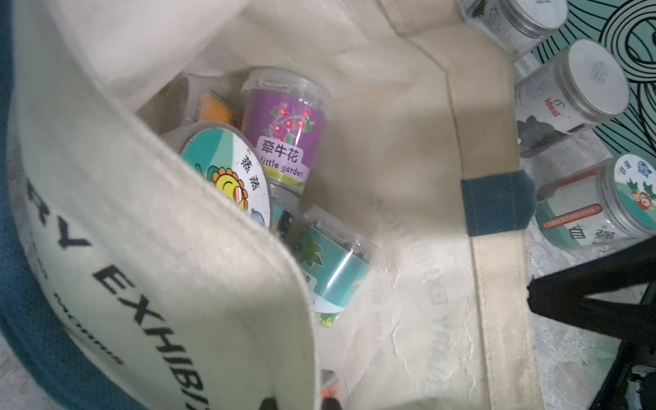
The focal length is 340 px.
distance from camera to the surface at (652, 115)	55.9cm
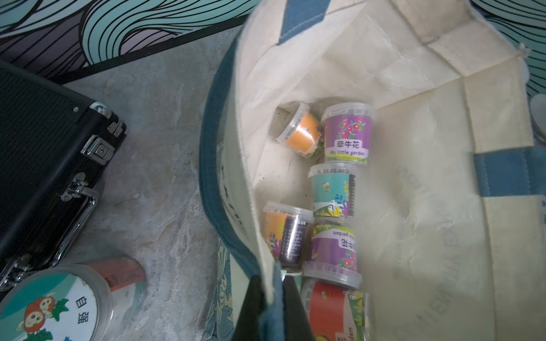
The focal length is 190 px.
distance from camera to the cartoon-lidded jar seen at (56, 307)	16.1cm
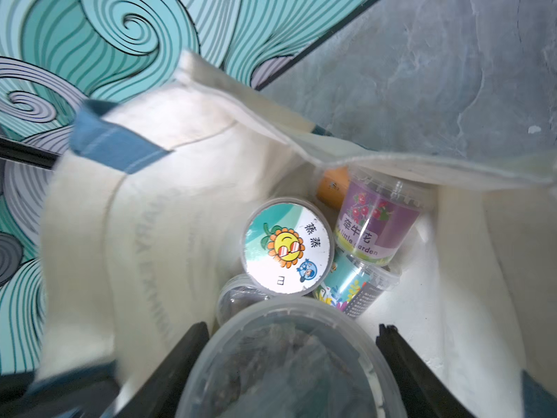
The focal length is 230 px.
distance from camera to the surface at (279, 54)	42.5cm
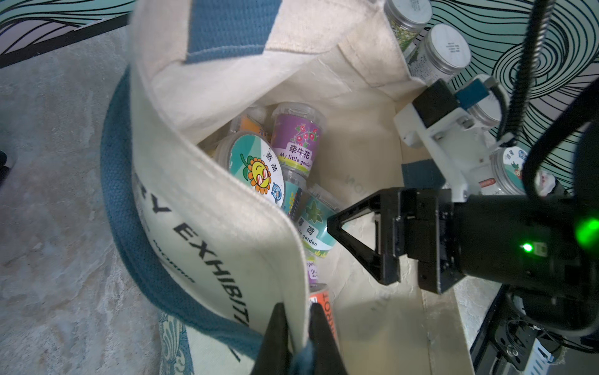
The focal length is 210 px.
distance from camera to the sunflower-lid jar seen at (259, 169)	20.1cm
